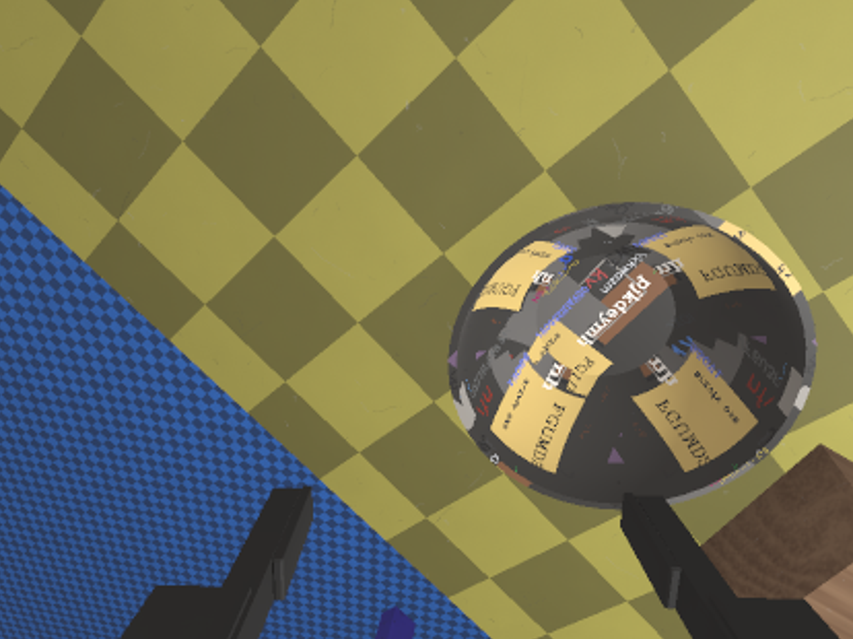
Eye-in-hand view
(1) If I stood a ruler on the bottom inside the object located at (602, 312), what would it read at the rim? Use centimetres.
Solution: ~5.0 cm
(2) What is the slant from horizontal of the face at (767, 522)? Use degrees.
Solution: ~90°
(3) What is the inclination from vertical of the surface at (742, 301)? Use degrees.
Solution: ~33°
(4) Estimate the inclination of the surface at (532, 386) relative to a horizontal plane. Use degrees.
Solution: ~51°
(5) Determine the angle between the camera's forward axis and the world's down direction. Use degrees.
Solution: ~27°
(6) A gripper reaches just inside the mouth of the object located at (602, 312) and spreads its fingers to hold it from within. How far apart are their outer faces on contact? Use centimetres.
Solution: ~12.0 cm
